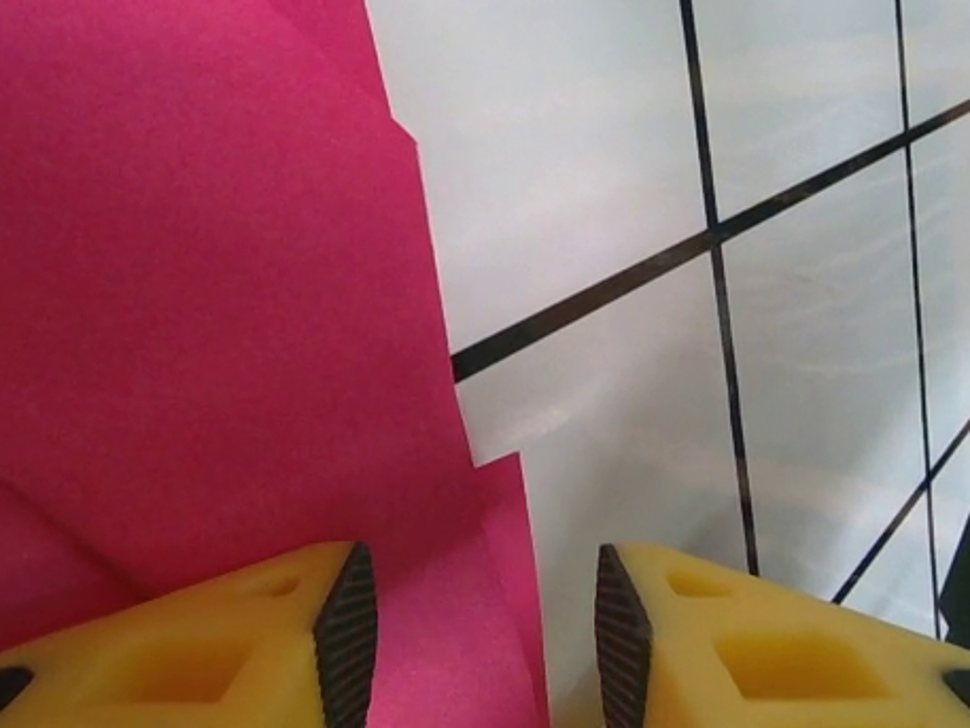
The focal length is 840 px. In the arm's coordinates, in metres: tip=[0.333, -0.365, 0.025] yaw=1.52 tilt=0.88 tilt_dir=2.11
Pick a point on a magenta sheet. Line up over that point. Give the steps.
Magenta sheet: at (124, 344)
Going straight down, the gripper lands at: (415, 554)
Offset right in the picture ≈ -0.034 m
Offset up in the picture ≈ 0.027 m
Picture right, in the arm's axes = (cos(yaw), sin(yaw)) = (cos(1.52), sin(1.52)) = (0.051, 0.999)
Picture up, in the arm's axes = (-sin(yaw), cos(yaw)) = (-0.999, 0.051)
Move = offset right × picture right + offset up × picture up = -0.034 × (0.051, 0.999) + 0.027 × (-0.999, 0.051) = (-0.029, -0.033) m
Target = tip + move = (0.333, -0.365) + (-0.029, -0.033) = (0.304, -0.398) m
Distance to move = √((-0.029)² + (-0.033)²) = 0.044 m
Lined up before moving (within 0.02 m)? 0.044 ≥ 0.02, so no
